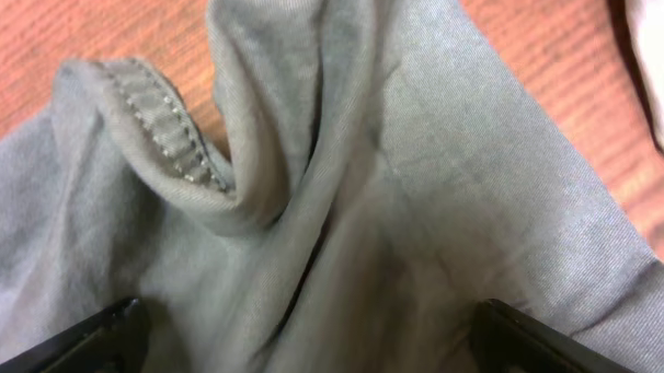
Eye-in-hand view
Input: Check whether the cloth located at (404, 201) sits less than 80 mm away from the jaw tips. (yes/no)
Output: Yes
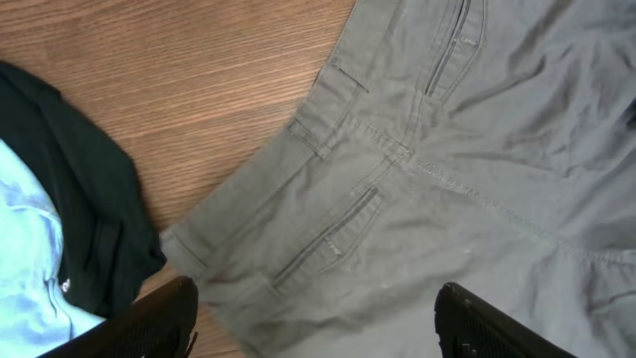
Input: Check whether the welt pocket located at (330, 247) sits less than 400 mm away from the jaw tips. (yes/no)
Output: Yes
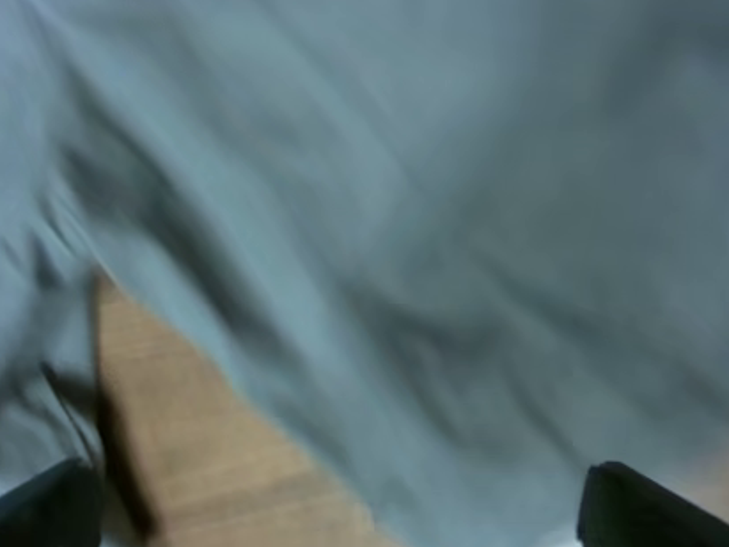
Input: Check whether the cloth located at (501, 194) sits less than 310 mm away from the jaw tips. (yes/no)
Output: Yes
